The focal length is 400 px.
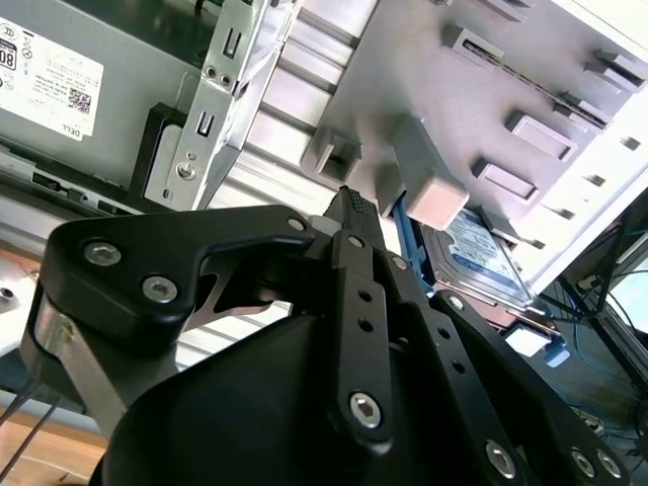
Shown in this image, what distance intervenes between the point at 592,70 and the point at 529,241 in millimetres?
166

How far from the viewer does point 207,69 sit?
17.1 centimetres

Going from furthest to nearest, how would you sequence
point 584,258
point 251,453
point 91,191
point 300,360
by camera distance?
point 584,258, point 91,191, point 300,360, point 251,453

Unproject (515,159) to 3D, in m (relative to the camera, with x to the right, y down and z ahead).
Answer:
(0.171, -0.072, 0.353)

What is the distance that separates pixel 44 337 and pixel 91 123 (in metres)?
0.153

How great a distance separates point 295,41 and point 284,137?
0.261 feet

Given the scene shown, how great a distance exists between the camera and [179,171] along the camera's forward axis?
0.196 metres

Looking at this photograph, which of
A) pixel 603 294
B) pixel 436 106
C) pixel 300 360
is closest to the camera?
pixel 300 360

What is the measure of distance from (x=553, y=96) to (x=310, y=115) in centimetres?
19.2

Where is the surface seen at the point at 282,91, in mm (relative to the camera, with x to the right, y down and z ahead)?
(-34, -126, 338)

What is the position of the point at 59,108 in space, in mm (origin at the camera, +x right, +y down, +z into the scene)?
(-129, -65, 194)

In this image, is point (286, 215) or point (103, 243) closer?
point (103, 243)

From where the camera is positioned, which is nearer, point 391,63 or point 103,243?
point 103,243

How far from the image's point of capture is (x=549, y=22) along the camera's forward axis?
297 millimetres

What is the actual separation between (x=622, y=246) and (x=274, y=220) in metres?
1.357

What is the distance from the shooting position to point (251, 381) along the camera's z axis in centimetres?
6.8

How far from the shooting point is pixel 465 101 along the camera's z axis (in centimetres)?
33.1

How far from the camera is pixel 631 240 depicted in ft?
3.689

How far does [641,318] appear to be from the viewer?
52.70 inches

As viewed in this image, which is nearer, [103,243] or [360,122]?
[103,243]

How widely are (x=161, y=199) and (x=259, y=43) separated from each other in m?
0.091

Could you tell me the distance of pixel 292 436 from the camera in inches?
2.44

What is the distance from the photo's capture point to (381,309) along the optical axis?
0.302 feet
